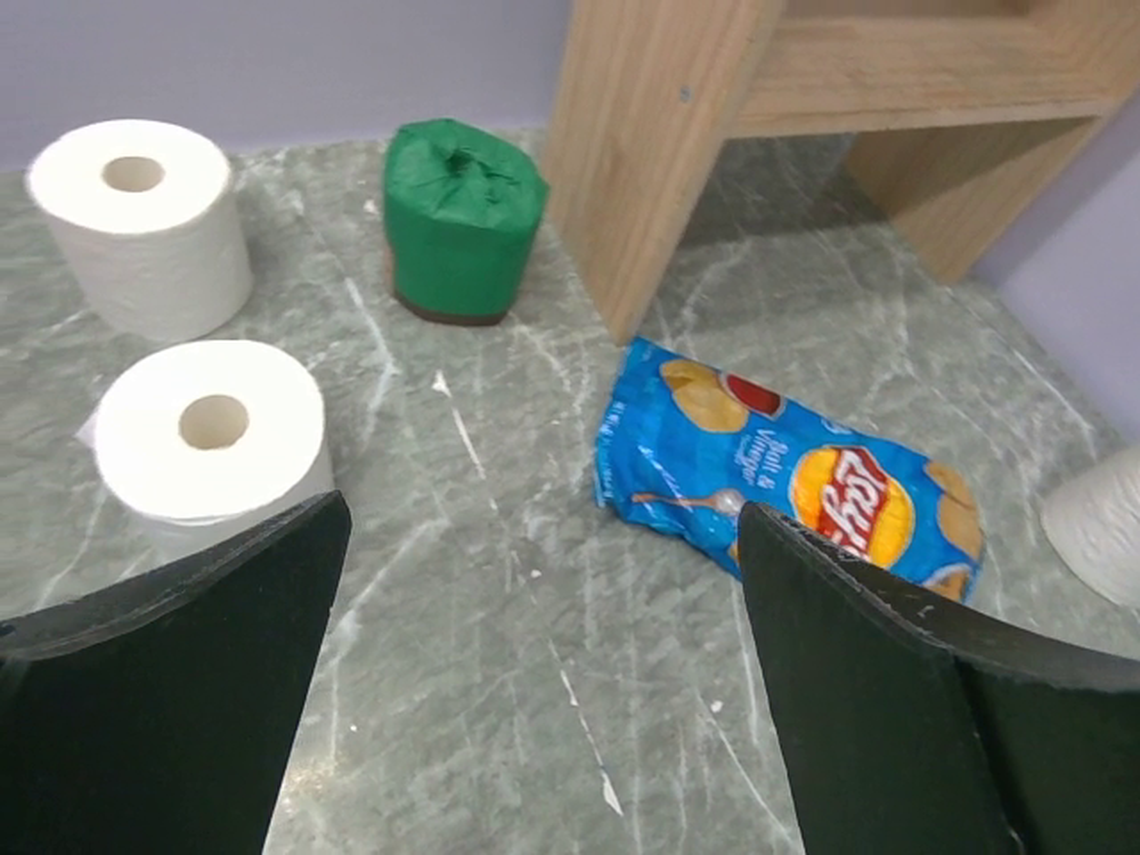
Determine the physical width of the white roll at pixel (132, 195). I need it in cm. ~11.5 centimetres
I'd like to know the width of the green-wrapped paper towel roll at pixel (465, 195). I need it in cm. ~10.4 centimetres
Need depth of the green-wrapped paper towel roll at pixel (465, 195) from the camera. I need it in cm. ~46.9 centimetres
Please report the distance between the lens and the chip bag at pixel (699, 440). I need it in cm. ~49.6 centimetres
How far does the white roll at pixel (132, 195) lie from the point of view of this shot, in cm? ~42.9 centimetres
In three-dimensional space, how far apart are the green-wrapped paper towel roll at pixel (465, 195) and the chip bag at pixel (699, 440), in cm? ~23.3 centimetres
